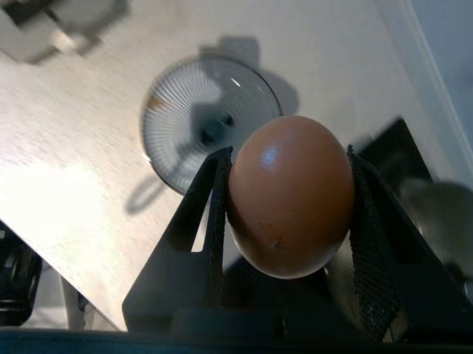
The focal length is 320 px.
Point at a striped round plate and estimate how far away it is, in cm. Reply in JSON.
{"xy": [172, 122], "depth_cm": 38.2}
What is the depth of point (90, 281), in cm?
37.6
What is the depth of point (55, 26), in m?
0.329
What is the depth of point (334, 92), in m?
0.459
